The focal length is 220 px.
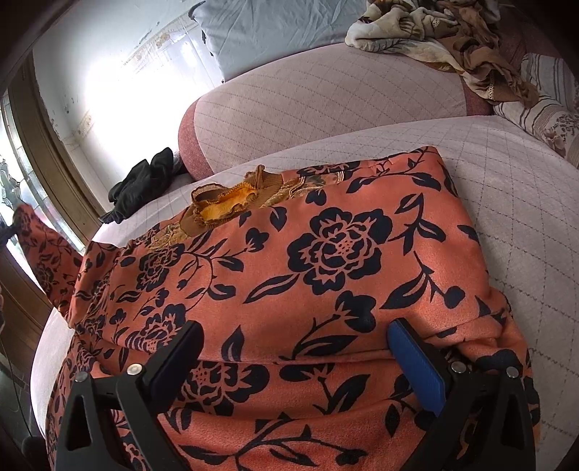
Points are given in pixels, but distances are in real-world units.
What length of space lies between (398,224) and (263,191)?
164 mm

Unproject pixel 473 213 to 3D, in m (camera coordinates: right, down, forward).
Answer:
(0.144, -0.031, 0.131)

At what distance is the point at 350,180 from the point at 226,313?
0.497 ft

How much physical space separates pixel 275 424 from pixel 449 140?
1.176ft

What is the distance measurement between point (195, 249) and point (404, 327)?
0.630 feet

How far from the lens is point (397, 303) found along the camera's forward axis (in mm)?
107

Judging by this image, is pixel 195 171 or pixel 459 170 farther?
pixel 195 171

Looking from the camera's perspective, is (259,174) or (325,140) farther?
(325,140)

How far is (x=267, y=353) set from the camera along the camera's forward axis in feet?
0.36

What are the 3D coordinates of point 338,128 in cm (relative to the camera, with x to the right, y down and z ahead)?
(9.4, -25.3, 39.3)

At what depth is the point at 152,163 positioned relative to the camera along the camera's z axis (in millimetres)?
481

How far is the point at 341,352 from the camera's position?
100 mm

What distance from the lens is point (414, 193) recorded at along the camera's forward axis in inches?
5.57

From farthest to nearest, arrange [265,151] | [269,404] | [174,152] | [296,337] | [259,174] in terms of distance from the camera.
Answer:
[174,152], [265,151], [259,174], [296,337], [269,404]

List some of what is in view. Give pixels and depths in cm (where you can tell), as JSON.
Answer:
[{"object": "black cloth", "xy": [142, 183], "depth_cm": 44.7}, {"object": "backrest cushion", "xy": [326, 95], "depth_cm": 35.8}, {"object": "crumpled blanket", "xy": [434, 33]}]

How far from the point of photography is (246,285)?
6.00 inches

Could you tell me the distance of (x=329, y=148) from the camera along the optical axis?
0.32m

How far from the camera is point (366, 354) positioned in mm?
96
